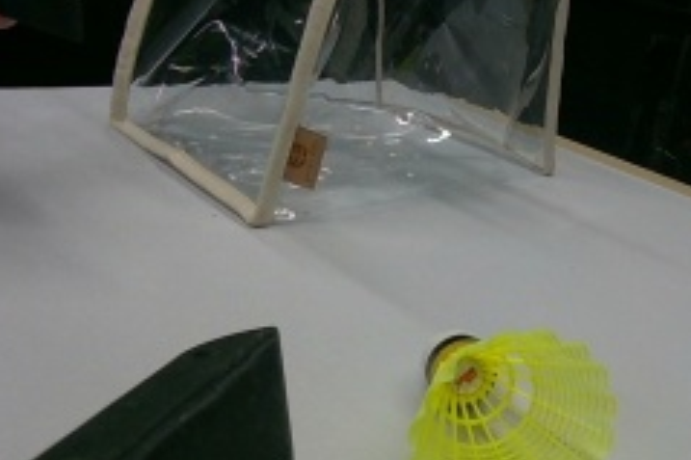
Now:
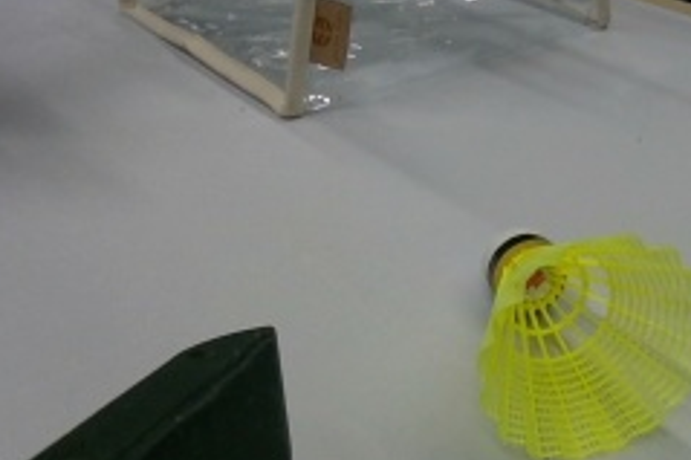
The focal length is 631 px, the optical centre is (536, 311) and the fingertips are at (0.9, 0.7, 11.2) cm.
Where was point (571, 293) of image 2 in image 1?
[499, 389]
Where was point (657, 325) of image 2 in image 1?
[572, 417]
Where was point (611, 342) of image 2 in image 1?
[532, 433]
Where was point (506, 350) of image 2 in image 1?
[437, 429]
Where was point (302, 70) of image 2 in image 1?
[274, 186]
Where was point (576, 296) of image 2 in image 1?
[504, 392]
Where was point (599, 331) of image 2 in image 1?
[522, 423]
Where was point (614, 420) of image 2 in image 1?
out of view
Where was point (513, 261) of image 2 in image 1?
[449, 356]
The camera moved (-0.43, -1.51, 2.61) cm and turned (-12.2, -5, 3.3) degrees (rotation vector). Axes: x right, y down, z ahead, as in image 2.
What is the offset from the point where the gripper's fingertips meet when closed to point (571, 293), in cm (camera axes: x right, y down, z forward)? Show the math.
In image 1: (499, 389)
Lens distortion: small
With the camera's turn undone = (499, 389) rotated by (12.2, 5, -3.3) degrees = (555, 254)
Disparity in y = 254 − 293 = -39 px
Pixels from centre = 254 − 311 = -57 px
Depth = (focal length × move down − pixels from centre × move ahead) / disparity = (631 × (-1.51) − (-57) × 2.61) / (-39) = (-952.81 − (-148.77)) / (-39) = -804.04 / (-39) = 20.6 cm
Right of the camera = (x − centre x) × depth / focal length = (571 − 536) × 20.6 / 631 = 1.1 cm
Down from the camera = (y − centre y) × depth / focal length = (293 − 311) × 20.6 / 631 = -0.6 cm
From the fingertips = (right, down, depth) − fingertips = (1.1, -0.6, 20.6) − (0.9, 0.7, 11.2) = (0.2, -1.3, 9.4) cm
Would the fingertips close on that exact spot? no
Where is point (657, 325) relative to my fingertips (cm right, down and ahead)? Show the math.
In image 1: (572, 417)
Lens distortion: small
With the camera's turn undone = (572, 417) rotated by (12.2, 5, -3.3) degrees = (629, 278)
Disparity in y = 278 − 325 = -47 px
Pixels from centre = 278 − 311 = -33 px
Depth = (focal length × move down − pixels from centre × move ahead) / disparity = (631 × (-1.51) − (-33) × 2.61) / (-47) = (-952.81 − (-86.13)) / (-47) = -866.68 / (-47) = 18.4 cm
Right of the camera = (x − centre x) × depth / focal length = (657 − 536) × 18.4 / 631 = 3.5 cm
Down from the camera = (y − centre y) × depth / focal length = (325 − 311) × 18.4 / 631 = 0.4 cm
From the fingertips = (right, down, depth) − fingertips = (3.5, 0.4, 18.4) − (0.9, 0.7, 11.2) = (2.6, -0.3, 7.2) cm
Would the fingertips close on that exact spot? no
